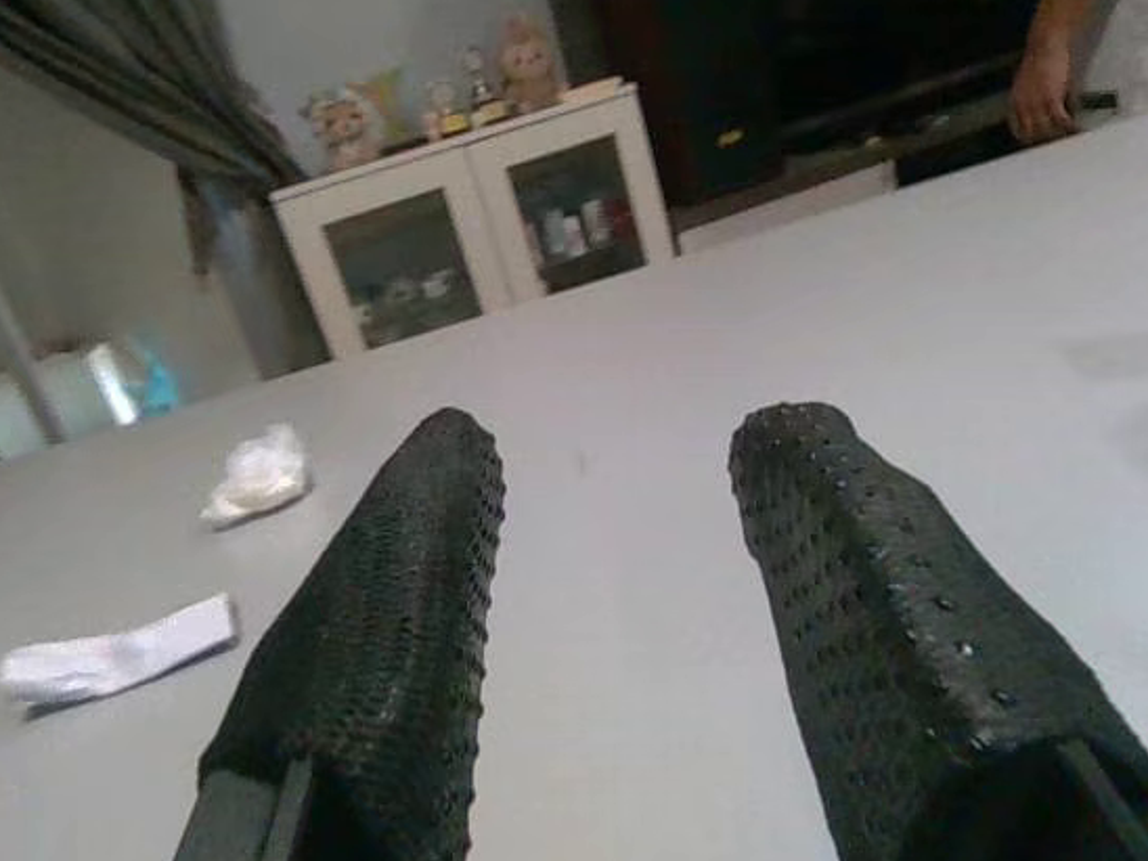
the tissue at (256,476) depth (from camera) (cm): 50
